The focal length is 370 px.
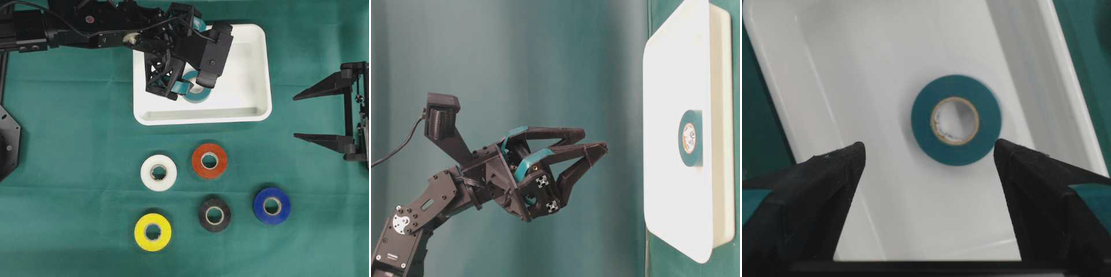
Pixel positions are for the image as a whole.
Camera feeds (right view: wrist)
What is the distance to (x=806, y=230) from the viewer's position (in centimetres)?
12.8

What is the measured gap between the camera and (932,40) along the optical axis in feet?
0.972

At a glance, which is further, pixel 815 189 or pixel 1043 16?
pixel 1043 16

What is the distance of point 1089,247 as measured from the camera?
0.088 m

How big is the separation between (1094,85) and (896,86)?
154mm

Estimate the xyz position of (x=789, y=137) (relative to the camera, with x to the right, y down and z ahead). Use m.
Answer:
(-0.108, 0.001, 0.299)

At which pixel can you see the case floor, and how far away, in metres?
[856,87], 0.319 metres

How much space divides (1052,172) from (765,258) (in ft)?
0.284

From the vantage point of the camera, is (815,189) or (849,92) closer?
(815,189)

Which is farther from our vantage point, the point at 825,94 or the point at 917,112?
the point at 825,94

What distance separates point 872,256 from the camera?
1.091 feet

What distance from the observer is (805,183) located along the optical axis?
0.109m

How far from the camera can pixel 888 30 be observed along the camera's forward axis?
0.304 m

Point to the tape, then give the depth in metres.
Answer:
(956, 155), 0.283 metres

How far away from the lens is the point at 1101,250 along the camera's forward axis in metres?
0.088

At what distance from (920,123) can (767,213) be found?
202mm

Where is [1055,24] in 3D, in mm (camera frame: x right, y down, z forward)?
(87, -73, 237)

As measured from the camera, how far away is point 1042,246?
4.86 inches

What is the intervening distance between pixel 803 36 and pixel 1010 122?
0.635 ft
